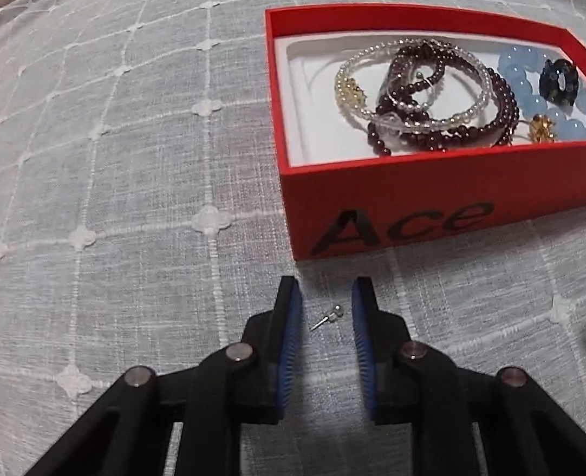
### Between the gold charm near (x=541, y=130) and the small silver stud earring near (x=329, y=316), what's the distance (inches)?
About 4.5 in.

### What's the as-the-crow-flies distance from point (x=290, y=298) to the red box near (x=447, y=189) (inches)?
My estimate is 2.4 in.

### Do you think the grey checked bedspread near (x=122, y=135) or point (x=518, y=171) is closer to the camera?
Point (x=518, y=171) sits closer.

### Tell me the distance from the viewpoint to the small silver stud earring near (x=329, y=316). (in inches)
Around 4.8 in.

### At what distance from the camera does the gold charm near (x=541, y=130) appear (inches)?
Approximately 4.0 in.

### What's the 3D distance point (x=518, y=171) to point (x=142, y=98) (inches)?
Roughly 8.0 in.

